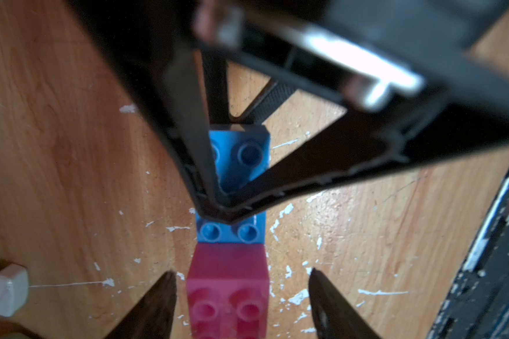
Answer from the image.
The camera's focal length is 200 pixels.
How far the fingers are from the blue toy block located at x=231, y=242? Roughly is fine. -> around 1 inch
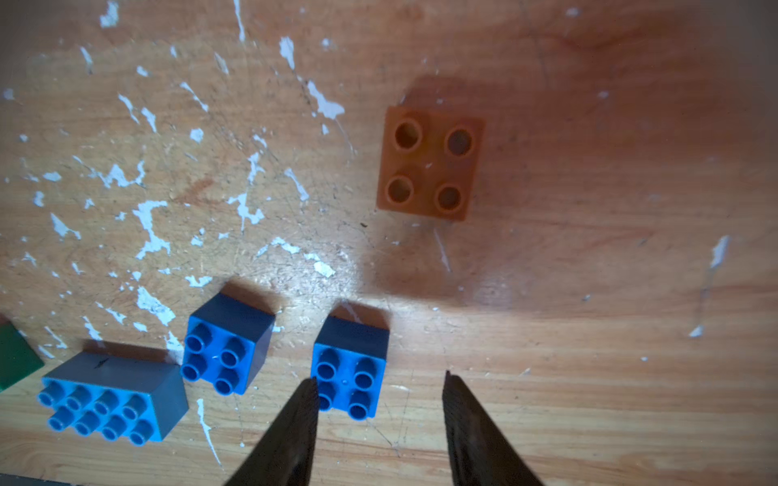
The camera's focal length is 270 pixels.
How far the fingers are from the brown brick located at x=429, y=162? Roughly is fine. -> around 3 inches
